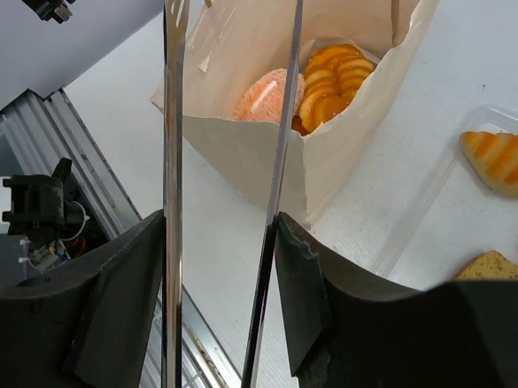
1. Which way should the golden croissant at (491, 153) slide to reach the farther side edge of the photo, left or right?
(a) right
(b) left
b
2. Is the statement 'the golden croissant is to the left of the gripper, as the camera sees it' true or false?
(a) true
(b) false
b
